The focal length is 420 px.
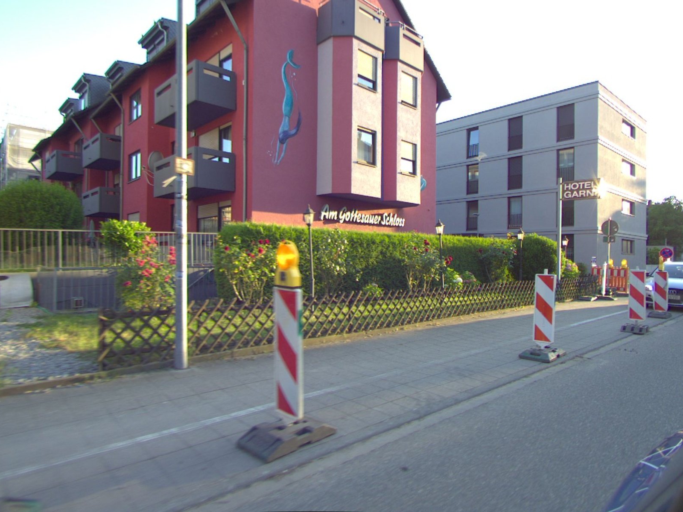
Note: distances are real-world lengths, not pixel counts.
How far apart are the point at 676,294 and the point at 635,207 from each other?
86.0ft

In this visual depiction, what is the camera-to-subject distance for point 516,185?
32.8 meters

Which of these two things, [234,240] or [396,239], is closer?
[234,240]

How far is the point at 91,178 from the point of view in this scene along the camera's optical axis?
82.1 feet

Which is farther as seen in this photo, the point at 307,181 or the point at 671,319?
the point at 307,181

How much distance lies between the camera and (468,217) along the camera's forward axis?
35643 millimetres

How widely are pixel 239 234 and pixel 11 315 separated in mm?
4763

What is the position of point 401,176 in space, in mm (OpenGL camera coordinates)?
(2427, 3123, -17448)

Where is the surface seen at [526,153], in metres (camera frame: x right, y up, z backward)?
(13.60, 7.28, -32.15)

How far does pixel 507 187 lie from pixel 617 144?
24.4 ft

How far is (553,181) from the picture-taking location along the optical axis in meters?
30.9

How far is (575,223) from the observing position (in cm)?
3002

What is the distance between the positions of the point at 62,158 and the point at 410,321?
83.7 ft

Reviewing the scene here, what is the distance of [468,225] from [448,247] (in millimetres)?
21628

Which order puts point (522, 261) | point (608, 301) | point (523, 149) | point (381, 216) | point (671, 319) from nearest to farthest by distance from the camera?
point (671, 319) → point (608, 301) → point (522, 261) → point (381, 216) → point (523, 149)

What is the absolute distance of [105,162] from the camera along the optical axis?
75.4 ft

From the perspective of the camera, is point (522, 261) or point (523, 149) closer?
point (522, 261)

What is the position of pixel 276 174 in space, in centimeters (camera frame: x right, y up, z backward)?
(-227, 274, -1457)

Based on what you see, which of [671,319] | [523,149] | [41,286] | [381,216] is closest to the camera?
[41,286]

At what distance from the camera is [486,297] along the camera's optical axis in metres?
13.1

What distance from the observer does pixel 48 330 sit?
252 inches

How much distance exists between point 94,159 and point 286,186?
13.7 meters

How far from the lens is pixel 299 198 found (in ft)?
50.3
